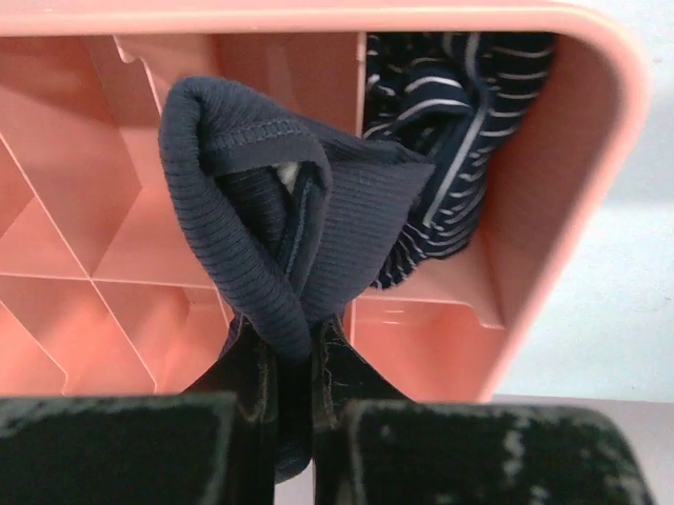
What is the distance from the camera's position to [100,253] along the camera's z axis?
204mm

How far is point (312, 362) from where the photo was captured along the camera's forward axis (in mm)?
95

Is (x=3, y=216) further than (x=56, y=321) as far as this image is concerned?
No

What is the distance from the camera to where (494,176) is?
19.2cm

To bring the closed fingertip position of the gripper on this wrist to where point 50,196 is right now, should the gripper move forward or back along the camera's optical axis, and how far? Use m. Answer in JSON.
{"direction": "forward", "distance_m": 0.023}

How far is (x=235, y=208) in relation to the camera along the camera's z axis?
101 mm

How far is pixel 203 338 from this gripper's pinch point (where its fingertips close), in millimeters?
170

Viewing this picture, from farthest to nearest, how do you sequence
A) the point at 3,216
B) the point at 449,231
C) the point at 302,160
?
the point at 3,216, the point at 449,231, the point at 302,160

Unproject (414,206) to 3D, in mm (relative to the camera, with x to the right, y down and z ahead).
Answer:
(26, -15, 155)

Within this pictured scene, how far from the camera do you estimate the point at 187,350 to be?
289 millimetres

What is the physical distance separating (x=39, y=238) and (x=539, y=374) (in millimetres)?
351

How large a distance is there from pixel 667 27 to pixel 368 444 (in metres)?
0.21

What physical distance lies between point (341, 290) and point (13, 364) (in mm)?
255

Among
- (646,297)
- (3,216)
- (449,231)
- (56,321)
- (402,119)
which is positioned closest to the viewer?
(402,119)

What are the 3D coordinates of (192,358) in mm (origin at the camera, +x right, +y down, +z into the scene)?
(-94, 68, 286)

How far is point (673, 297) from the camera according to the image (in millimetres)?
282

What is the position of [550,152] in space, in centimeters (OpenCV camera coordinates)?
(6.5, -3.1, 14.3)

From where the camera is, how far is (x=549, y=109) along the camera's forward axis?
0.469 ft

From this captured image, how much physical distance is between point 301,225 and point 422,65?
0.177ft

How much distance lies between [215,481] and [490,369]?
7.19 inches

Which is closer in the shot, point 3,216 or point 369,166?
point 369,166

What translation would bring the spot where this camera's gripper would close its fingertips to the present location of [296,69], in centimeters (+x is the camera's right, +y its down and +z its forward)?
(-0.5, -9.4, 3.7)

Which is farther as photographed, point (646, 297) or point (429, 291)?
point (646, 297)

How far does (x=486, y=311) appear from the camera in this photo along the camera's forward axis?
18.5 centimetres

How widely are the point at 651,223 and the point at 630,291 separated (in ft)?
0.19

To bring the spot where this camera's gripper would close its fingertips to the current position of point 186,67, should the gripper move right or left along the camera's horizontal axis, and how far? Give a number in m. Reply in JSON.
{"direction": "left", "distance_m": 0.038}

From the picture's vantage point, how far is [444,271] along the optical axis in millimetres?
197
